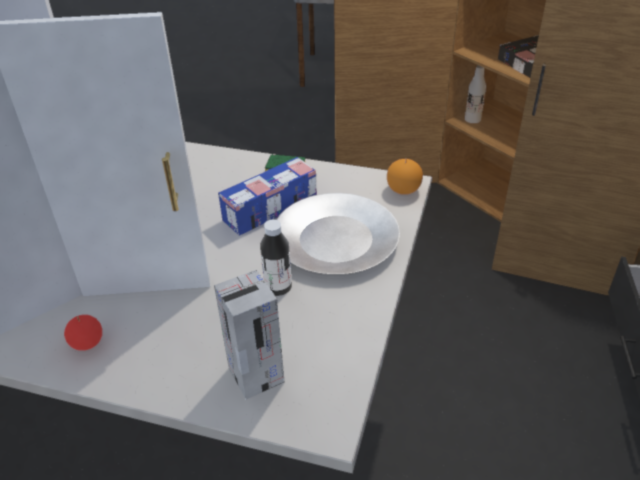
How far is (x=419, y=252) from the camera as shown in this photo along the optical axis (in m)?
2.32

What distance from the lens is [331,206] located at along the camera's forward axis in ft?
4.67

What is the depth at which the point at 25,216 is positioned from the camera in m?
1.09

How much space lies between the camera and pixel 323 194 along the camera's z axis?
1.44 metres

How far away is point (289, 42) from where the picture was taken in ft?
12.30

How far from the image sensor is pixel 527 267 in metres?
2.18

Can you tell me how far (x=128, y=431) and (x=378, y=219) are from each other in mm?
955

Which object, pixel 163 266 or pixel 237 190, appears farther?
pixel 237 190

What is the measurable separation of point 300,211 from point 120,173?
0.45 m

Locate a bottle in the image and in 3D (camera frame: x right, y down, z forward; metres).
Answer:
(276, 259), at (-0.079, 0.035, 1.173)

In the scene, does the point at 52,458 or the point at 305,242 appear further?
the point at 52,458

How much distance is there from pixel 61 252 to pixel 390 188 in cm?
72.0

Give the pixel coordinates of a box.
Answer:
[266, 195]

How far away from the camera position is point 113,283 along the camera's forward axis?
4.019 feet

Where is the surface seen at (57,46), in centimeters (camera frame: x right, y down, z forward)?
(-37.5, -27.6, 92.5)

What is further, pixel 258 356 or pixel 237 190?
pixel 237 190

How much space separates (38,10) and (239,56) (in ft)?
7.96

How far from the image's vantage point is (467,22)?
7.376ft

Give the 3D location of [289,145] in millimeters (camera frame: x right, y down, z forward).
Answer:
(-136, -422, 2894)
